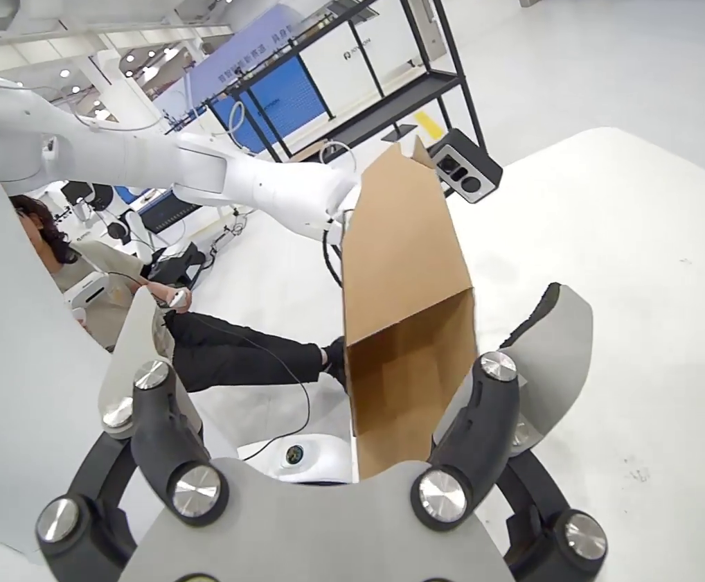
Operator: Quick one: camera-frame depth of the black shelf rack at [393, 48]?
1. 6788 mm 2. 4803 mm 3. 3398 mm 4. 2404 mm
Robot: 3. 3398 mm
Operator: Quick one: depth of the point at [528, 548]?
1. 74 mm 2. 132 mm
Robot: 1. 74 mm
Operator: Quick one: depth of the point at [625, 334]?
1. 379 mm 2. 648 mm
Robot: 1. 379 mm
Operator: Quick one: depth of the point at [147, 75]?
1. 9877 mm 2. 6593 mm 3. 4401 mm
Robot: 3. 4401 mm
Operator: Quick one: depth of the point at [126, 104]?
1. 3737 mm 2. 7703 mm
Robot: 1. 3737 mm
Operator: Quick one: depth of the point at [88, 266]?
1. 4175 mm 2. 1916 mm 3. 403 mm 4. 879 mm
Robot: 4. 879 mm
